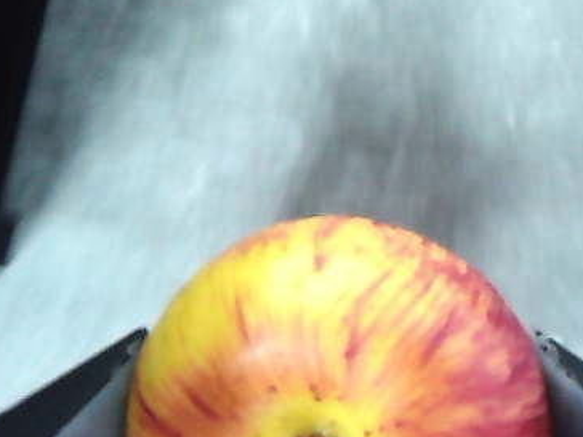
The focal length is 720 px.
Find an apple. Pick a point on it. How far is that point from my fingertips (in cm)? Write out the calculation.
Where the fingertips would meet: at (350, 348), depth ≈ 13.4 cm
Apple: at (340, 383), depth ≈ 9.5 cm
Forward = object depth - fingertip depth = 9.5 - 13.4 = -3.9 cm
Right of the fingertips ≈ -0.1 cm
Down from the fingertips ≈ -0.3 cm
Total distance = √(forward² + right² + down²) = √((-3.9)² + (-0.1)² + (-0.3)²) = 3.9 cm
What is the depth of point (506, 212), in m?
0.17
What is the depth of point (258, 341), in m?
0.10
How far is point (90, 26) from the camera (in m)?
0.18
